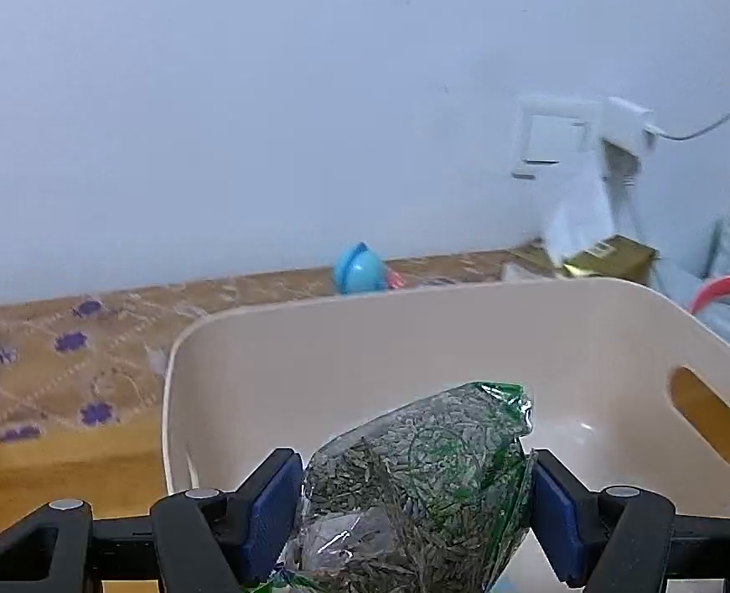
Which object has the greater depth, the spot at pixel [368, 445] or the spot at pixel [692, 475]?
Between the spot at pixel [692, 475] and the spot at pixel [368, 445], the one that lies farther from the camera is the spot at pixel [692, 475].
How far off is the spot at pixel [361, 186] from whoever took this picture?
The camera is separated from the spot at pixel [361, 186] by 61.9 cm.
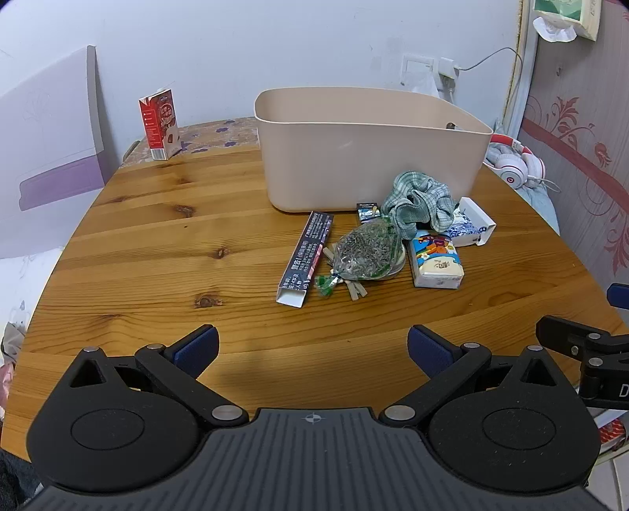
Which object has the greater depth, the spot at pixel [297, 119] or the spot at pixel [531, 282]?
Between the spot at pixel [531, 282] and the spot at pixel [297, 119], the one that lies farther from the camera is the spot at pixel [297, 119].
How far off is the spot at pixel [240, 63] from whoever took this picture?
The camera is separated from the spot at pixel [240, 63] by 57.4 cm.
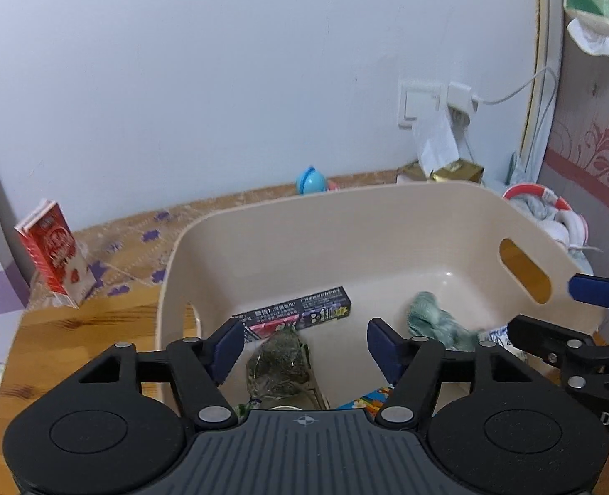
Which object has the greater depth, the spot at pixel [165, 54] or the spot at pixel [72, 216]?
Between the spot at pixel [72, 216] and the spot at pixel [165, 54], the one that lies farther from the camera is the spot at pixel [72, 216].
How far off is the spot at pixel [192, 174] from whoever took this picture?
The camera is separated from the spot at pixel [192, 174] by 50.0 cm.
